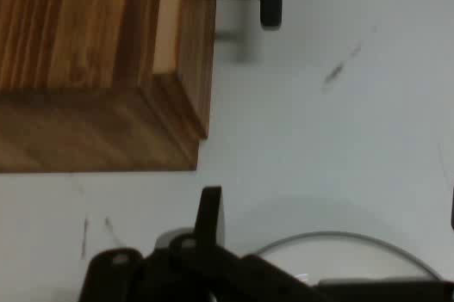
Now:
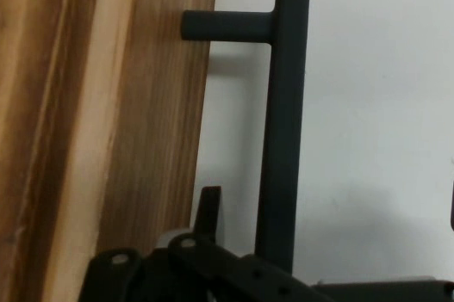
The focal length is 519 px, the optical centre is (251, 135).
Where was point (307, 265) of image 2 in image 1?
[288, 10]
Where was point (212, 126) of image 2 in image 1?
out of view
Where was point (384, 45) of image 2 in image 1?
out of view
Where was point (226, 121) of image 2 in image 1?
out of view
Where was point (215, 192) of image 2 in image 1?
on the gripper
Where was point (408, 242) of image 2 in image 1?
out of view
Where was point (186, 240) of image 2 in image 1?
on the gripper
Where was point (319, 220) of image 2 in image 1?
out of view
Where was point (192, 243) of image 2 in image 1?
on the gripper
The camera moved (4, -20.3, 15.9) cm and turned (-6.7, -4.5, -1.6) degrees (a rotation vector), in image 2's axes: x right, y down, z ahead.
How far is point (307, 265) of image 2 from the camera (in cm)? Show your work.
In image 1: (288, 10)
Lens distortion: small
Corrected for the turn = (288, 10) rotated by (6.7, 4.5, 1.6) degrees = (336, -56)
Disparity in y = -56 - 265 = -321 px
Pixels from centre = -56 - 135 = -191 px
Depth = (focal length * move down - pixels from centre * move ahead) / disparity = (519 * (-20.3) - (-191) * 15.9) / (-321) = (-10535.7 - (-3036.9)) / (-321) = -7498.8 / (-321) = 23.4 cm
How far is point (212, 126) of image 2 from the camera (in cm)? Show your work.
In image 1: out of view, so can't triangulate
Estimated depth: about 26.2 cm
